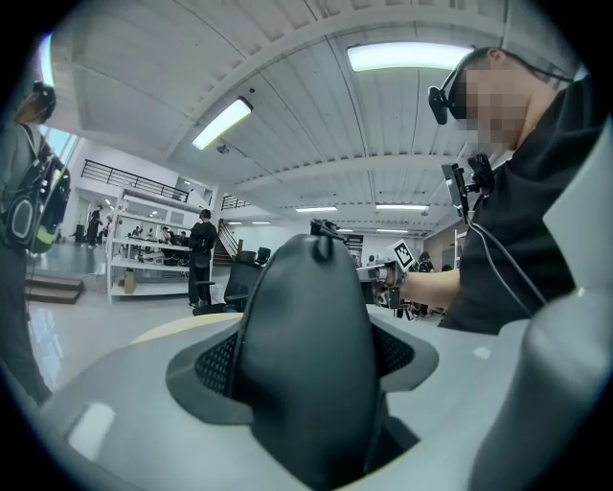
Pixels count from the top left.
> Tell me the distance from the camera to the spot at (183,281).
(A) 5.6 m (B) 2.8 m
B
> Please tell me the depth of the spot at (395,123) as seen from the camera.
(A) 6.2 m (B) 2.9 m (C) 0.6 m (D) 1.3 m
D
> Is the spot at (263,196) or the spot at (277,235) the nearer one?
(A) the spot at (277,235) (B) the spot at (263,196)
B
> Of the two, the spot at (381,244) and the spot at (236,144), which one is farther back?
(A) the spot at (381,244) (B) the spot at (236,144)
A
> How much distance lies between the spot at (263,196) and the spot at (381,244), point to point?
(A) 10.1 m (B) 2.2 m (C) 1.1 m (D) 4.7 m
D
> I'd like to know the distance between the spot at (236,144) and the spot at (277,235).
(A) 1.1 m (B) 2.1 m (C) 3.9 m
C
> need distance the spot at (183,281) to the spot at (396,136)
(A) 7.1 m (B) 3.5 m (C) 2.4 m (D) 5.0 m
D
